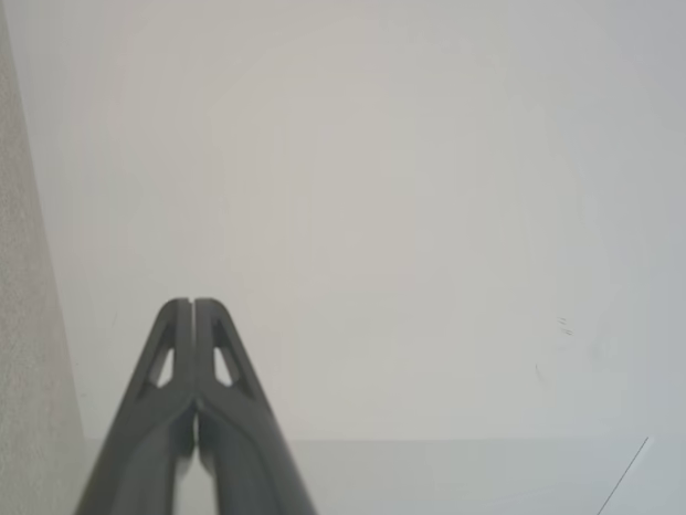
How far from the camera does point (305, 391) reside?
79.4 cm

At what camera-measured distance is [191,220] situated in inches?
24.60

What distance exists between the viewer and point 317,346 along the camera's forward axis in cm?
75.1

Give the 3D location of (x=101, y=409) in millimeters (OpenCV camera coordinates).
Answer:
(-355, 231, 769)

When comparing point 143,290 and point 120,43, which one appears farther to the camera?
point 143,290

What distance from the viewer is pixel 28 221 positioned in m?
0.38

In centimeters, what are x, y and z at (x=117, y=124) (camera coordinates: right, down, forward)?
(-23.8, -14.3, 54.5)

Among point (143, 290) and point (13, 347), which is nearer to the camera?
point (13, 347)

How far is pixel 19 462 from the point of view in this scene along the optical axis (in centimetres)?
34.6

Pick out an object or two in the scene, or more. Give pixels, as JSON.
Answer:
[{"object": "pale wall", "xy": [435, 117]}]

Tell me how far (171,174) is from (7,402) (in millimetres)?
330

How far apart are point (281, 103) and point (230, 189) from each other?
0.374ft

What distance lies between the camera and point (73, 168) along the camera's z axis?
22.06 inches

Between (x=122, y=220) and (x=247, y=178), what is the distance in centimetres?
15.9

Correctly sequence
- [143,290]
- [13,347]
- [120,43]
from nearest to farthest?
[13,347] < [120,43] < [143,290]

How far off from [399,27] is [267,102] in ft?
0.48

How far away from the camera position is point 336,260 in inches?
26.91

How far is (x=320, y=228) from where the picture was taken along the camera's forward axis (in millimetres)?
657
